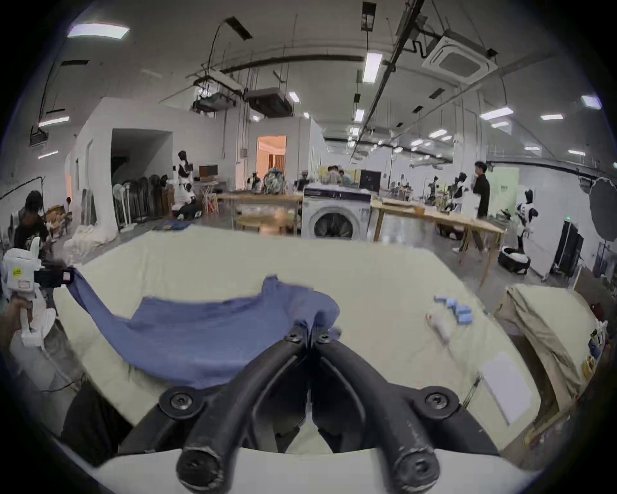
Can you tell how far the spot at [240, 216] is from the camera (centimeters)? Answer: Around 205.2cm
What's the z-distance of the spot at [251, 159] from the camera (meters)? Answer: Around 6.090m
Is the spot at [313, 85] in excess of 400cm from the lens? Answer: Yes
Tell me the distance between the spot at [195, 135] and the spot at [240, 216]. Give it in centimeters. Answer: Around 457.4cm
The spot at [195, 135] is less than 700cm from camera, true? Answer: Yes
